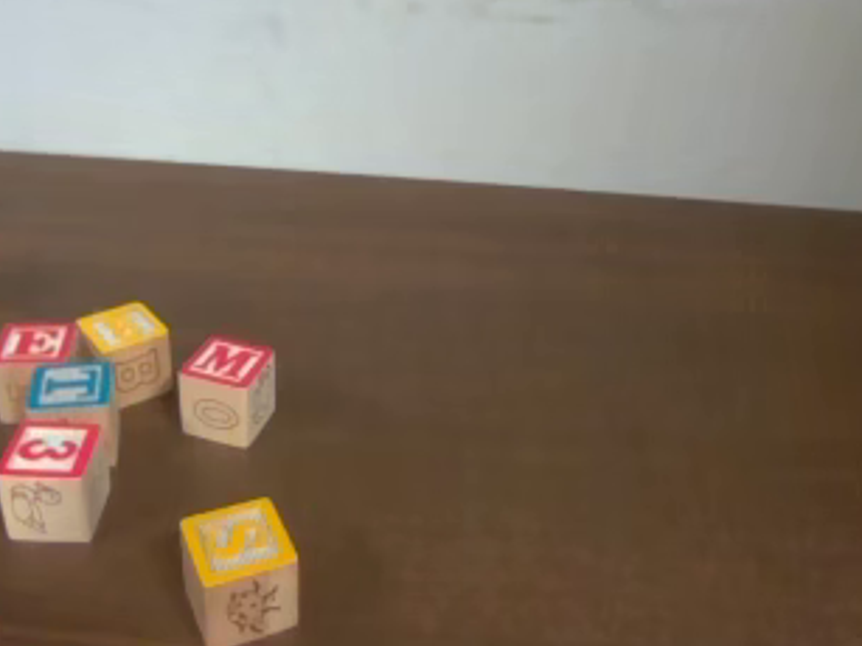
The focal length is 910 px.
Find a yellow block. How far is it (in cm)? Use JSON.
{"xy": [234, 537], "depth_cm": 29.0}
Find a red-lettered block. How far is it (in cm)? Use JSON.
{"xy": [35, 344], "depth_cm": 37.7}
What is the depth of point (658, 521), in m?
0.35
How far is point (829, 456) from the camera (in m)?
0.40
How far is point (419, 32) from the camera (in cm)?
58.6
